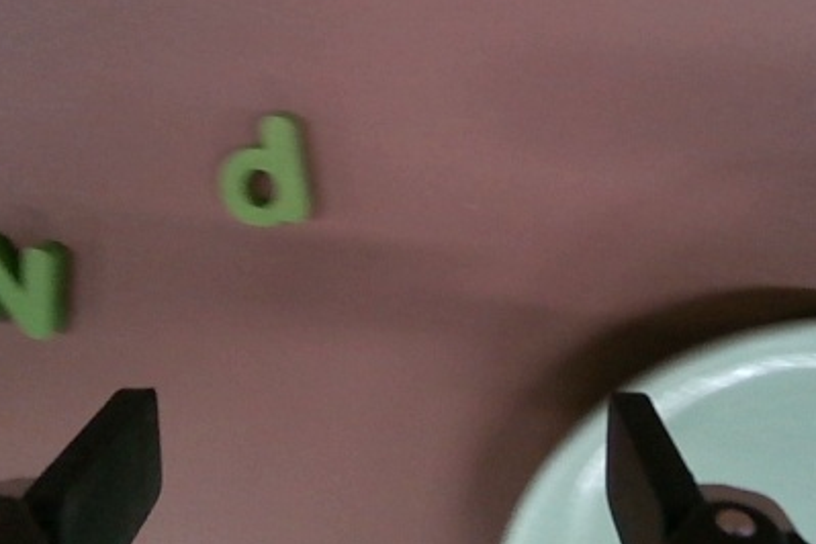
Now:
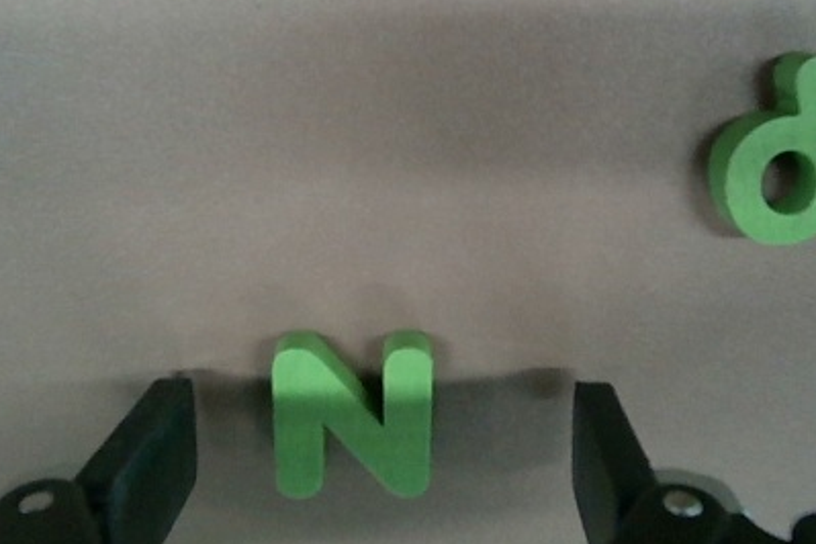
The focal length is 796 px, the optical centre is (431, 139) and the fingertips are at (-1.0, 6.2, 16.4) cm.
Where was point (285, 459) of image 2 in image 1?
out of view
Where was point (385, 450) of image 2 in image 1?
[27, 309]
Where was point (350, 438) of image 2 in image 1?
[7, 299]
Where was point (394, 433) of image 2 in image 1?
[33, 299]
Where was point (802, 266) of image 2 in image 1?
[269, 240]
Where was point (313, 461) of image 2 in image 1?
out of view
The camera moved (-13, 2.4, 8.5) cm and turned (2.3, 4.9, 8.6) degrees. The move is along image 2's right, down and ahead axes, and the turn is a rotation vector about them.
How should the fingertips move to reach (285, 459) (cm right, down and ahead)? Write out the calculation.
Match in image 1: out of view, so can't triangulate
Depth ≈ 14.8 cm
Right of the camera = (x - centre x) × depth / focal length = (285 - 431) × 14.8 / 796 = -2.7 cm
Down from the camera = (y - centre y) × depth / focal length = (459 - 139) × 14.8 / 796 = 5.9 cm
Offset = (right, down, depth) - fingertips = (-2.7, 5.9, 14.8) - (-1.0, 6.2, 16.4) = (-1.7, -0.3, -1.6) cm
Between the fingers? yes
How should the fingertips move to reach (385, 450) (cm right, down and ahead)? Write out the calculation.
Match in image 1: (27, 309)
Lens distortion: small
Without the rotation = (27, 309) rotated by (-2.3, -4.9, -8.6) degrees = (-33, 419)
Parallax in x = -33 - 385 = -418 px
Pixels from centre = -33 - 431 = -464 px
Depth = (focal length × move right - pixels from centre × move ahead) / parallax = (796 × (-13) - (-464) × 8.5) / (-418) = (-10348 - (-3944)) / (-418) = -6404 / (-418) = 15.3 cm
Right of the camera = (x - centre x) × depth / focal length = (385 - 431) × 15.3 / 796 = -0.9 cm
Down from the camera = (y - centre y) × depth / focal length = (450 - 139) × 15.3 / 796 = 6.0 cm
Offset = (right, down, depth) - fingertips = (-0.9, 6.0, 15.3) - (-1.0, 6.2, 16.4) = (0.1, -0.2, -1.1) cm
Between the fingers? yes
